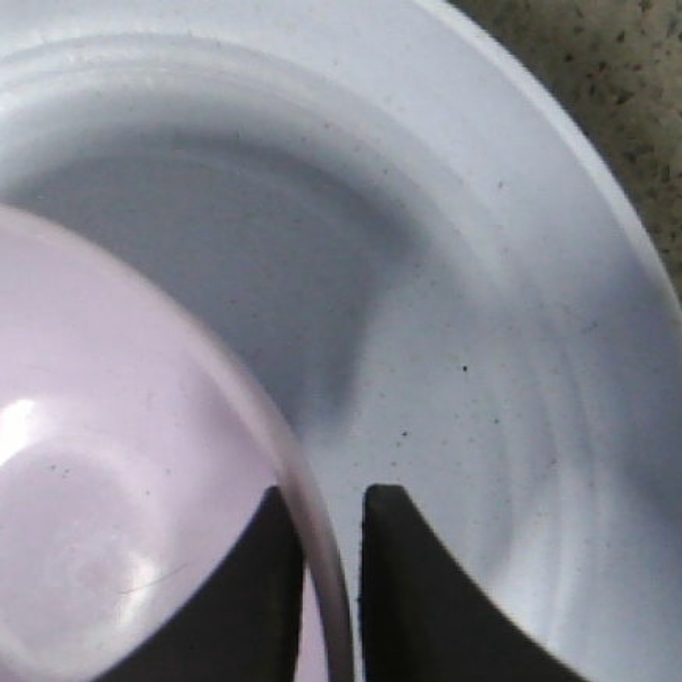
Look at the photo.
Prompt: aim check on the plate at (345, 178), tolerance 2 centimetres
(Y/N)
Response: N

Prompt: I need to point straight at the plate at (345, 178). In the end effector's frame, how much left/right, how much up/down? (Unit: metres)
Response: 0.002 metres to the right, 0.049 metres up

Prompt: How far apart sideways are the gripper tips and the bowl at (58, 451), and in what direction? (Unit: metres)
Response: 0.055 metres to the left

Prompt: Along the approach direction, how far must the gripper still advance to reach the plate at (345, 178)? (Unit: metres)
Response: about 0.046 metres

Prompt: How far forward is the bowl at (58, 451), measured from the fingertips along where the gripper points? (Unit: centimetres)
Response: about 3.5 centimetres

